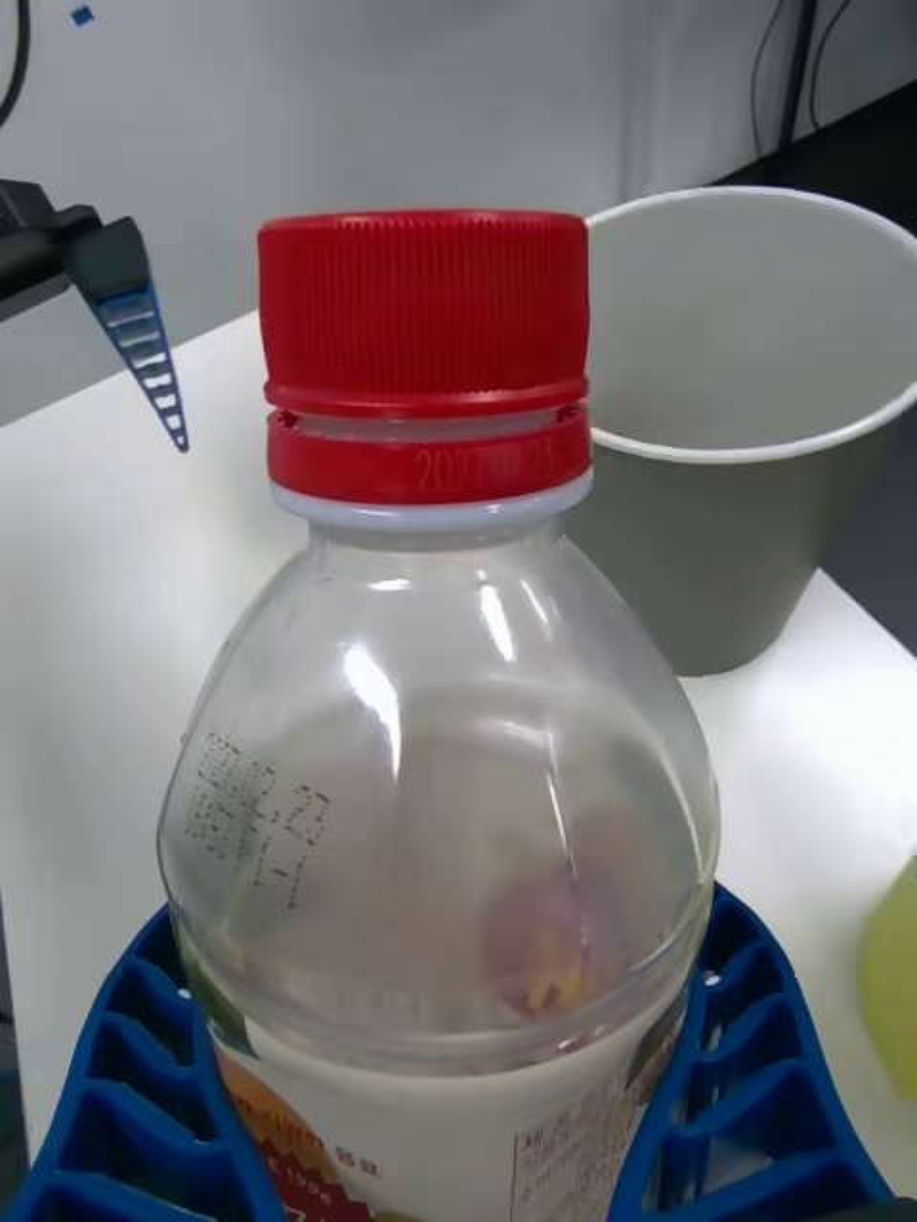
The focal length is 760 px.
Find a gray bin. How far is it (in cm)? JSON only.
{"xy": [744, 533], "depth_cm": 35.3}
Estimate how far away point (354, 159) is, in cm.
156.5
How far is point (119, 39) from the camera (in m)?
1.251
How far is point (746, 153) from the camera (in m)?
2.038
